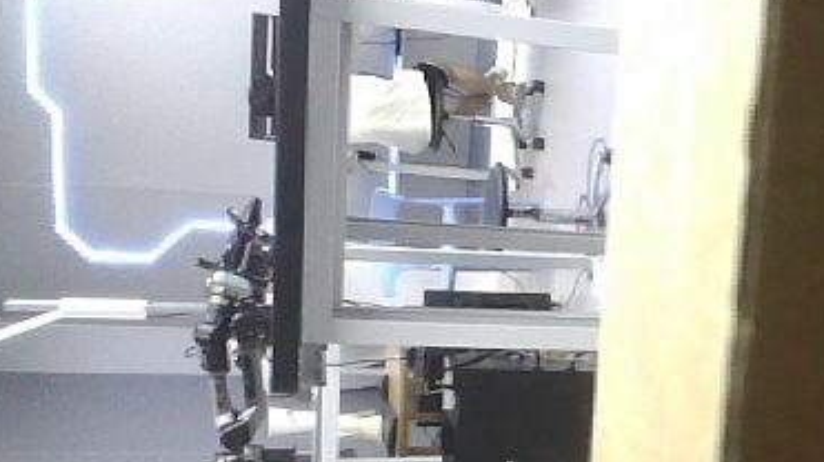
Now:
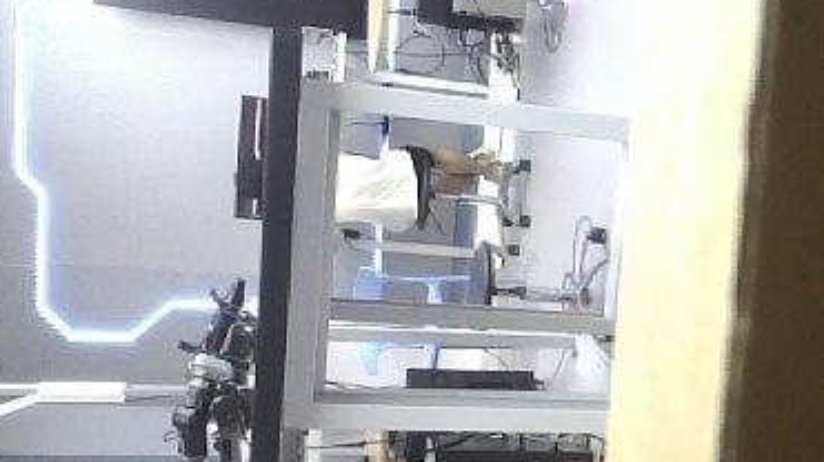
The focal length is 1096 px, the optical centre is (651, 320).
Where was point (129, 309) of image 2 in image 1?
[147, 230]
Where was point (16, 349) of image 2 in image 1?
[36, 268]
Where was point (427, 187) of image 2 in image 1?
[441, 108]
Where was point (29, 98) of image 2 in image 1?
[41, 15]
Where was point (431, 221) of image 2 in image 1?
[446, 142]
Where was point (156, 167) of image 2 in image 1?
[169, 86]
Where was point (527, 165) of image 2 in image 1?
[541, 86]
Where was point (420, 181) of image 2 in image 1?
[434, 102]
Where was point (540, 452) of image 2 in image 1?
[557, 371]
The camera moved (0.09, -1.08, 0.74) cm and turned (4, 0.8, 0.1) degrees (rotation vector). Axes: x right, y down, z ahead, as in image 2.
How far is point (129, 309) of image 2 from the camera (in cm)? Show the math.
In image 1: (147, 230)
Lens distortion: small
Corrected for the turn = (147, 230) rotated by (-4, -0.8, -0.1) degrees = (130, 307)
Parallax in y = 307 - 309 = -2 px, too small to triangulate
Depth: about 436.4 cm
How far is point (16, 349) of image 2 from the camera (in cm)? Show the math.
In image 1: (36, 268)
Lens distortion: too large to triangulate
Depth: about 423.9 cm
